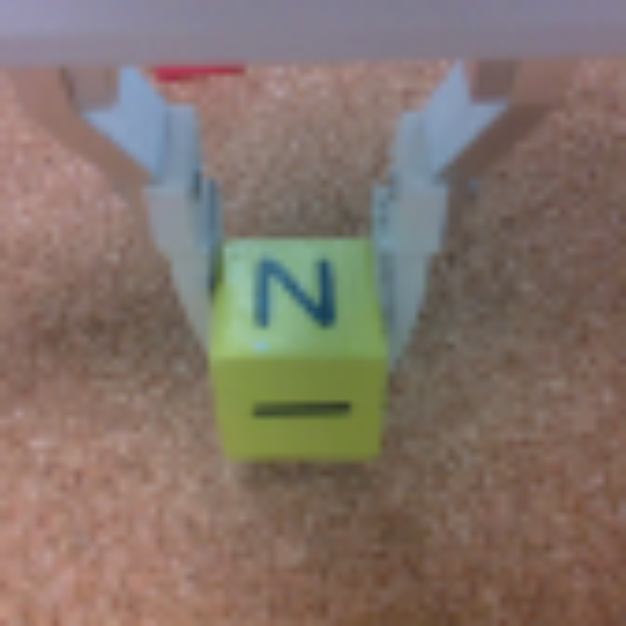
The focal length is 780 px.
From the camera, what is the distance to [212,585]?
7.24 inches

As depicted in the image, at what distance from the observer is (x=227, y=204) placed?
27.2 cm

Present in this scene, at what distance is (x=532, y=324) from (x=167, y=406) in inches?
4.14

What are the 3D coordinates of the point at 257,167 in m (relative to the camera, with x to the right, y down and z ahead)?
(-0.023, -0.053, 0.283)

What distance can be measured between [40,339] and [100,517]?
68mm

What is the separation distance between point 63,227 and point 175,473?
113 mm

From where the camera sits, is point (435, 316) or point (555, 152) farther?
point (555, 152)

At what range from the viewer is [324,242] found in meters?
0.180

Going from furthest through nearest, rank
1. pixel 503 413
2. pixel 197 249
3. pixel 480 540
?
pixel 503 413 > pixel 480 540 > pixel 197 249

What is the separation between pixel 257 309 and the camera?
0.550 ft

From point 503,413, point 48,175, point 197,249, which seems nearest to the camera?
point 197,249

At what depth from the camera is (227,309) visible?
0.169m

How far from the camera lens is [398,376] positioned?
216 mm

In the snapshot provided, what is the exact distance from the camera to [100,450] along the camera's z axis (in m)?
0.212

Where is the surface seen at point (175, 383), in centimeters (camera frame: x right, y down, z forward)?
(-4.1, 2.0, 22.3)

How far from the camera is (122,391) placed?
22.4 centimetres

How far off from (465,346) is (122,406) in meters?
0.098

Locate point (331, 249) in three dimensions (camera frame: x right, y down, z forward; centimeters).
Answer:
(0.3, -1.5, 17.9)

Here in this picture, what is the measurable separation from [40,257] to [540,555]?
0.184m

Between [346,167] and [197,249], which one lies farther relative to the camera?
[346,167]

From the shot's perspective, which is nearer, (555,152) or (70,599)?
(70,599)

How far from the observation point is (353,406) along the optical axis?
0.585 feet

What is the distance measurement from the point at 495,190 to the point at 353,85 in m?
0.081
